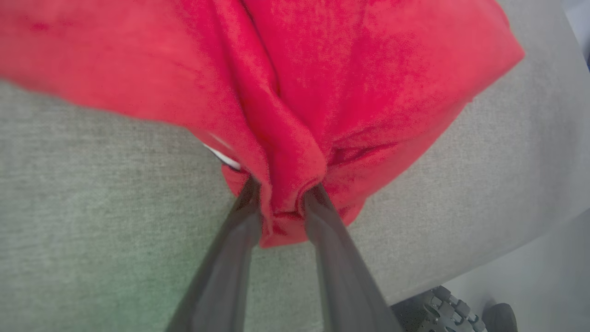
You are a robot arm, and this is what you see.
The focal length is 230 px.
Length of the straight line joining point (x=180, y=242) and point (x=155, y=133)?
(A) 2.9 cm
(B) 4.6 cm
B
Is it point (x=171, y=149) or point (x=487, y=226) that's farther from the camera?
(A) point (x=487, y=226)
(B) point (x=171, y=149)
A
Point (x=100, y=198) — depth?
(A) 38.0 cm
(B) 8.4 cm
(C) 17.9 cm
B
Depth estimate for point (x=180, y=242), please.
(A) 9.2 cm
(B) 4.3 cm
A
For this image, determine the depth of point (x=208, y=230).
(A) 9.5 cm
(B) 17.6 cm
A
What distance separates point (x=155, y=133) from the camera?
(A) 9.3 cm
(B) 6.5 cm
A
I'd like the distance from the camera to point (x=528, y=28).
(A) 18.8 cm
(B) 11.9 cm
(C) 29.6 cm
A
